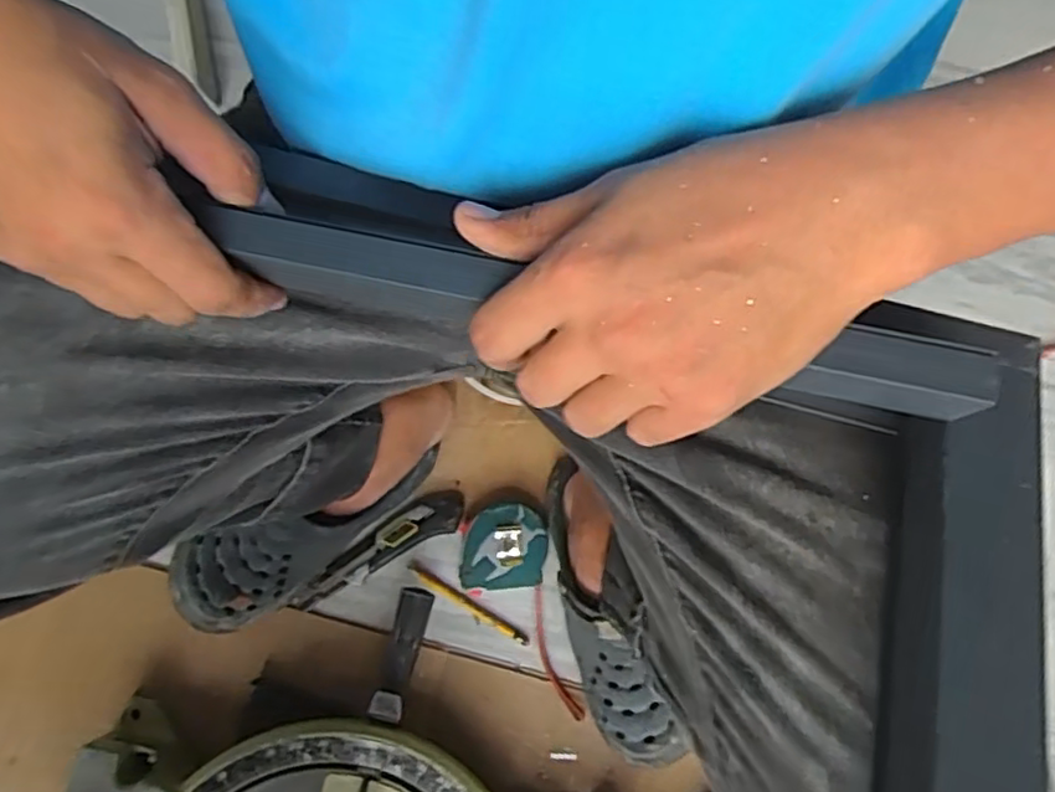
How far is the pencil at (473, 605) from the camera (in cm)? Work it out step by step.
Opposite edges: (410, 568), (528, 643)
Physical span across the line of sight: about 13.0 cm
Apparent span = sqrt((528 - 410)^2 + (643 - 568)^2) = 140 px
Focal length: about 760 px
Distance from the camera = focal length * physical span / apparent span = 760 * 13.0 / 140 = 70.6 cm
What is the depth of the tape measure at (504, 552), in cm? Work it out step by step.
Opposite edges: (461, 546), (549, 546)
Physical span across the line of sight: about 8.2 cm
Apparent span = 549 - 461 = 88 px
Distance from the camera = focal length * physical span / apparent span = 760 * 8.2 / 88 = 70.8 cm
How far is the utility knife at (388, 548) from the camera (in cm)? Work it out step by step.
Opposite edges: (291, 602), (464, 509)
Physical span across the line of sight: about 18.5 cm
Apparent span = sqrt((464 - 291)^2 + (602 - 509)^2) = 196 px
Distance from the camera = focal length * physical span / apparent span = 760 * 18.5 / 196 = 71.7 cm
